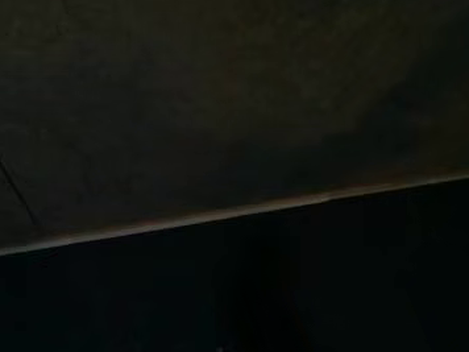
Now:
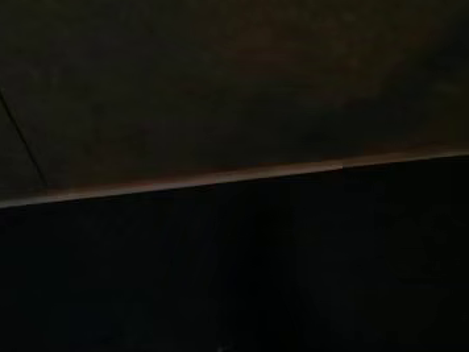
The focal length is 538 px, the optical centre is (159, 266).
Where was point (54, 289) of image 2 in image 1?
[54, 333]
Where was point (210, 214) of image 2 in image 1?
[203, 252]
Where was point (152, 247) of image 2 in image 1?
[148, 287]
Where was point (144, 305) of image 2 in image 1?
[143, 344]
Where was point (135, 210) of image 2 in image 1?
[130, 252]
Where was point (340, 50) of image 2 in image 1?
[311, 94]
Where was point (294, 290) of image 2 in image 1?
[290, 322]
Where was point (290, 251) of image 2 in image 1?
[283, 284]
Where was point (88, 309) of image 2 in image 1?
[89, 351]
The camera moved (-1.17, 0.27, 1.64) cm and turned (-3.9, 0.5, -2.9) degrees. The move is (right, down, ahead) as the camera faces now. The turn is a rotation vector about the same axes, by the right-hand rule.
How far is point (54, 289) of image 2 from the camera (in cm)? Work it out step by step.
In image 1: (54, 333)
Lens distortion: small
With the camera's turn undone = (54, 333) rotated by (3.9, -0.5, 2.9) degrees = (47, 291)
Parallax in x = 47 - 54 = -7 px, too small to triangulate
Depth ~ 68.9 cm
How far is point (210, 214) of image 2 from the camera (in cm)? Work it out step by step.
In image 1: (203, 252)
Lens distortion: small
With the camera's turn undone = (203, 252) rotated by (3.9, -0.5, 2.9) degrees = (200, 217)
Parallax in x = 200 - 210 = -10 px
Pixels from centre = 200 - 159 = 41 px
Depth = (focal length * move right - pixels from centre * move ahead) / parallax = (538 * (-1.17) - 41 * 1.64) / (-10) = (-629.46 - 67.24) / (-10) = -696.7 / (-10) = 69.7 cm
